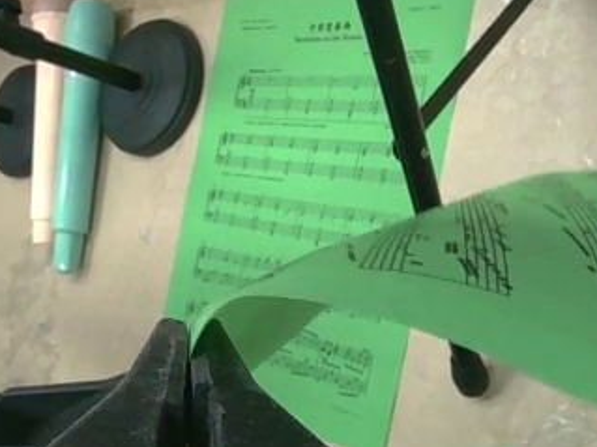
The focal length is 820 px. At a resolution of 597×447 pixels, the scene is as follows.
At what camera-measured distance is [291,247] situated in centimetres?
55.0

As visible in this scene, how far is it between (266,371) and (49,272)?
275 millimetres

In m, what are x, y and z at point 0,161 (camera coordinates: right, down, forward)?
(-0.292, -0.061, 0.769)

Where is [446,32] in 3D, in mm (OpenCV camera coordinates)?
(86, -114, 503)

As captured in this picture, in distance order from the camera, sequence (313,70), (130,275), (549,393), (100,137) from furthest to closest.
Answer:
(100,137) > (130,275) > (313,70) > (549,393)

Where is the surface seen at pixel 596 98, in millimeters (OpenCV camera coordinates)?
(151, -64, 442)

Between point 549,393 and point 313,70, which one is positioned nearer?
point 549,393

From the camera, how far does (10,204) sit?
777 mm

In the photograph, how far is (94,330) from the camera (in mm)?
666

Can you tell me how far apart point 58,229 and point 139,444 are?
615 mm

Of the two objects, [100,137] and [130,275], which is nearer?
[130,275]

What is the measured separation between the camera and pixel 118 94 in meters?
0.664

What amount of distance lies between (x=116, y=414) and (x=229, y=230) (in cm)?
49.5

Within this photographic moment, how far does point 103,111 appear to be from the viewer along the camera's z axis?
0.674 m

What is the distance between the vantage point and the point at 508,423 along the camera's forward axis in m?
0.442

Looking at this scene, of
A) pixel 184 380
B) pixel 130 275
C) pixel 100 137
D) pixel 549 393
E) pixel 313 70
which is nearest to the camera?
pixel 184 380

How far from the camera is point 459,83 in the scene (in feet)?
1.272

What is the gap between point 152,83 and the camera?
64.0cm

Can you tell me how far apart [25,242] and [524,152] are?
48.4 centimetres

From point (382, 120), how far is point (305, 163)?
62mm

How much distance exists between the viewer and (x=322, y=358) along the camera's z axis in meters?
0.521

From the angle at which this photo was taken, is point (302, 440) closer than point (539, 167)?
Yes

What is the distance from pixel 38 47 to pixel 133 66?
0.340ft
